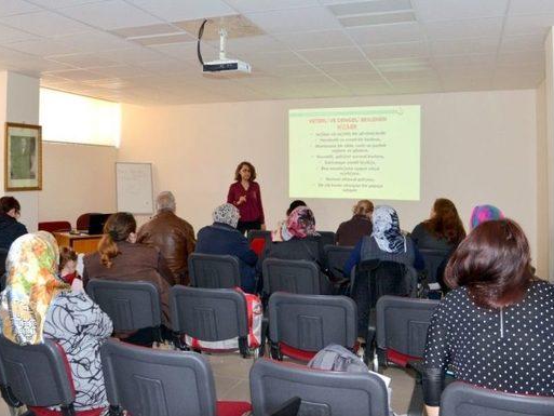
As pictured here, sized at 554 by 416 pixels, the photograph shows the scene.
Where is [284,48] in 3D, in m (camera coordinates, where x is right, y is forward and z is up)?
(0.08, 5.28, 1.62)

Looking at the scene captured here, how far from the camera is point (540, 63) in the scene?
5813 mm

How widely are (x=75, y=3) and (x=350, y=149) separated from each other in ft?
16.1

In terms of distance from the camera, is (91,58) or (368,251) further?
(91,58)

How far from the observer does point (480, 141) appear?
7591 millimetres

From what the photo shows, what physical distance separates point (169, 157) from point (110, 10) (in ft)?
18.2

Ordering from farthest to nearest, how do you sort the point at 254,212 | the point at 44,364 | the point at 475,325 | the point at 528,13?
the point at 254,212 > the point at 528,13 > the point at 44,364 > the point at 475,325

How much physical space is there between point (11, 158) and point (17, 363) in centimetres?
525

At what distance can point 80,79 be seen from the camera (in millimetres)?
7065

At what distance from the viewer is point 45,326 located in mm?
2211

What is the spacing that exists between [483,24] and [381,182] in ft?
12.3

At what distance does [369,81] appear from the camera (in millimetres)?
6953

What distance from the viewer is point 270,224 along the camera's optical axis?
29.1 ft

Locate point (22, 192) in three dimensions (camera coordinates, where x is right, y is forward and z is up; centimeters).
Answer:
(-333, 691, 20)

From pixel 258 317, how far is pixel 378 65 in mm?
3945

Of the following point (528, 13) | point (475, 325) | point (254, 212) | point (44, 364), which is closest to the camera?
point (475, 325)

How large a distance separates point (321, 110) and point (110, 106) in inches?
160

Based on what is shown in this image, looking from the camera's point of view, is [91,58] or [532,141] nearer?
[91,58]

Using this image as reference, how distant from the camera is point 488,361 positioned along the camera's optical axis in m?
1.54

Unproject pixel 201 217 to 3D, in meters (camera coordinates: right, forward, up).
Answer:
(-1.36, 9.46, -0.18)

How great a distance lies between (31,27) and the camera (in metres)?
4.68

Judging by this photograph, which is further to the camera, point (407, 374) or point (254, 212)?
point (254, 212)

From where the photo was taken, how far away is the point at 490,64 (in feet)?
19.3
